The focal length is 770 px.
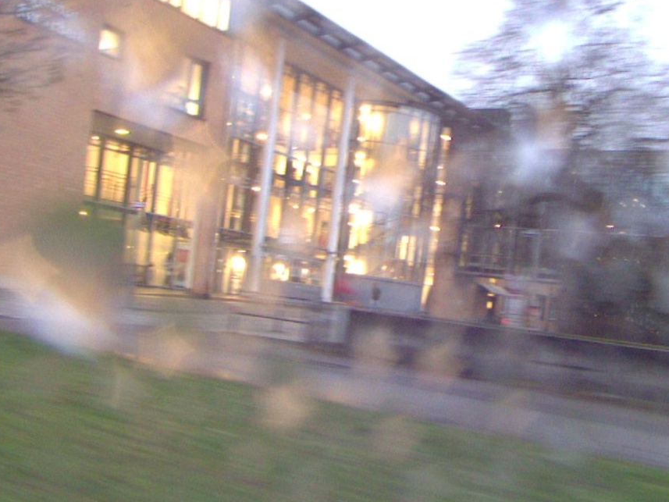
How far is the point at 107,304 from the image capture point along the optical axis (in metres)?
25.4

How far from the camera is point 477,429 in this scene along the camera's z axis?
7.76 m

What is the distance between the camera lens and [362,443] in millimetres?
6630

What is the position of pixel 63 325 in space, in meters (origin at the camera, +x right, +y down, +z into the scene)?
(-5.24, 1.43, 15.39)

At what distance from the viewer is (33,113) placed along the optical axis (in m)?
26.9

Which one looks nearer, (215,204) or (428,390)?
(428,390)

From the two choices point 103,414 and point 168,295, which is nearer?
point 103,414

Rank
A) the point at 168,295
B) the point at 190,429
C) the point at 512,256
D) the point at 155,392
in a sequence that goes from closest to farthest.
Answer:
the point at 190,429 → the point at 155,392 → the point at 512,256 → the point at 168,295

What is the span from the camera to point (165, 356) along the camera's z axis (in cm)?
1172

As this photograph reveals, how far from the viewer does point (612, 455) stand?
21.2 ft

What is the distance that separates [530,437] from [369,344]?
262 inches

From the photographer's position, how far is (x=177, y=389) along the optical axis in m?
8.39

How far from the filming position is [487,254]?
790 inches

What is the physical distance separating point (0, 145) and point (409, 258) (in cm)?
2685

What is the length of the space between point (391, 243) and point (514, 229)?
30440 millimetres

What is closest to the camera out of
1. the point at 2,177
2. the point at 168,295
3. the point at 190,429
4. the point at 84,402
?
the point at 190,429

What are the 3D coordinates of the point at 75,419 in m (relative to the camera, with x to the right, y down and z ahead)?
(-2.19, 1.39, 6.64)

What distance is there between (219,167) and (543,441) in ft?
90.9

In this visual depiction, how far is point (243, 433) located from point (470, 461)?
1984mm

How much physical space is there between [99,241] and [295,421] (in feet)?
91.4

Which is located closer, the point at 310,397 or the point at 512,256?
the point at 310,397

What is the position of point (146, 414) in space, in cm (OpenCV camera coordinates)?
(-171, 145, 711)

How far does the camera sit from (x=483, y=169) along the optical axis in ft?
63.2
